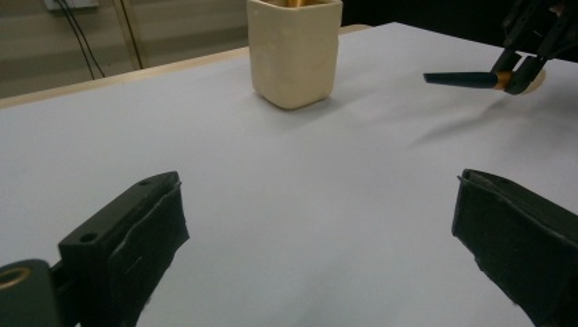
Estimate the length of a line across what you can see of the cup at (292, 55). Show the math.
True size ≈ 9.7 cm
Opposite edges: (250, 55), (337, 55)
Size in pixels = 337 - 250 = 87 px
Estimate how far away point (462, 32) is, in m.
0.888
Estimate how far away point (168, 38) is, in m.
1.397
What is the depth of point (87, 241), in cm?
6.1
